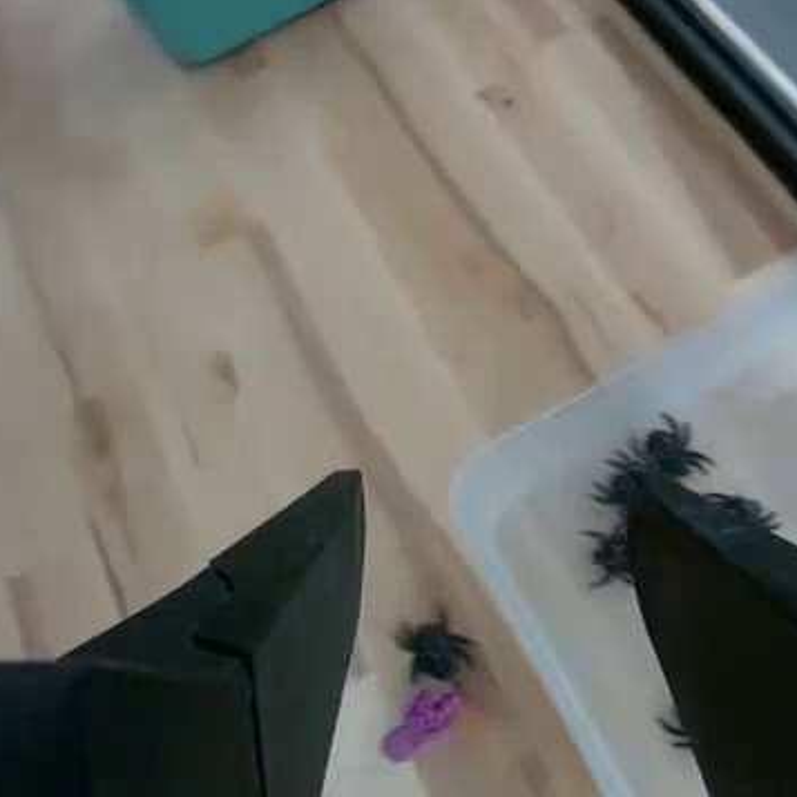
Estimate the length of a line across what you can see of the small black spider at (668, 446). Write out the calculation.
Physical span ≈ 2.3 cm
Endpoints: (653, 431), (694, 472)
Apparent span = √((694 − 653)² + (472 − 431)²) = 58 px
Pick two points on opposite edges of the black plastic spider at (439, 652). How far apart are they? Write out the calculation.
Physical span ≈ 2.3 cm
Endpoints: (427, 623), (450, 679)
Apparent span = √((450 − 427)² + (679 − 623)²) = 61 px
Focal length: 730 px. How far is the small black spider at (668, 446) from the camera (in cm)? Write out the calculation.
Distance = focal length × physical span ÷ apparent span = 730 × 2.3 ÷ 58 = 28.9 cm
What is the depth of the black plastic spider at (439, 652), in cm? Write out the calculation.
Distance = focal length × physical span ÷ apparent span = 730 × 2.3 ÷ 61 = 27.5 cm
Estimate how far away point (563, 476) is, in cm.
30.5
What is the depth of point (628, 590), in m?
0.285
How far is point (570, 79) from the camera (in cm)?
38.1
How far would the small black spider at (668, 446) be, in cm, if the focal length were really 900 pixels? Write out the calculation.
Distance = focal length × physical span ÷ apparent span = 900 × 2.3 ÷ 58 = 35.7 cm
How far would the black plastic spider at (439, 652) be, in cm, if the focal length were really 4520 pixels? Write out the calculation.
Distance = focal length × physical span ÷ apparent span = 4520 × 2.3 ÷ 61 = 170.4 cm
